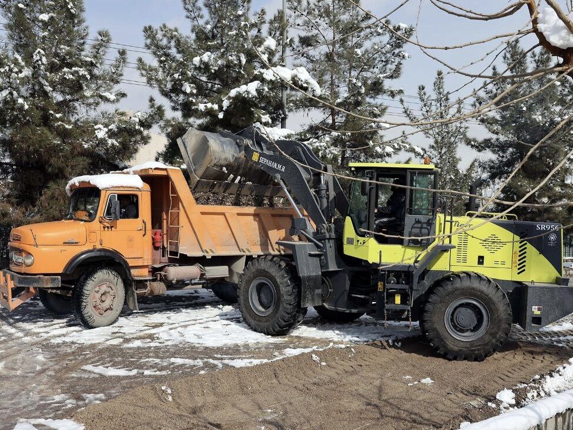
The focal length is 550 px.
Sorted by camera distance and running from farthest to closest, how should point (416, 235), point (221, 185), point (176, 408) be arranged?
1. point (221, 185)
2. point (416, 235)
3. point (176, 408)

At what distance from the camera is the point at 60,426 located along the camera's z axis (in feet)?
16.3

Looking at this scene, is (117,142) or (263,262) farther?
(117,142)

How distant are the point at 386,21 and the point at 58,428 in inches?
173

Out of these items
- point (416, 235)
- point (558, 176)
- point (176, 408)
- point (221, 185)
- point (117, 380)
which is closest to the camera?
point (176, 408)

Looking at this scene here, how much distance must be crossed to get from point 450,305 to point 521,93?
4.50m

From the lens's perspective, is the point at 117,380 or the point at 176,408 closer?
the point at 176,408

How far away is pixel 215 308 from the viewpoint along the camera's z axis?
37.7 ft

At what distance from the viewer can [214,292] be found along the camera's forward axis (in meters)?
12.9

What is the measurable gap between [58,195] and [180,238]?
561cm

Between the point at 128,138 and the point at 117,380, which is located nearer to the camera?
the point at 117,380

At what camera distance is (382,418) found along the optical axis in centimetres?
520

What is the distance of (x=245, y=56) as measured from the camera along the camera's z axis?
1582 cm

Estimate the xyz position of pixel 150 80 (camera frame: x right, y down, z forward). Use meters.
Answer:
(-3.86, -3.81, 15.80)

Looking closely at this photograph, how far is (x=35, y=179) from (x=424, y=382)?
1255 cm

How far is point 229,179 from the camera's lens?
11.0m

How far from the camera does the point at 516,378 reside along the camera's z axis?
6506 mm

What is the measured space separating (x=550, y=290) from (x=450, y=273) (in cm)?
133

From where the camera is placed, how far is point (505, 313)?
7.12 m

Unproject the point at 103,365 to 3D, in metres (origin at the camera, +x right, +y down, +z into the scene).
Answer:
(-2.33, 1.92, 7.14)

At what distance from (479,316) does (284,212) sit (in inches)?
215

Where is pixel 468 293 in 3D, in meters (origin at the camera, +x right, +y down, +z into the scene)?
(2.45, 1.05, 7.29)

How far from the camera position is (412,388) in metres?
6.11
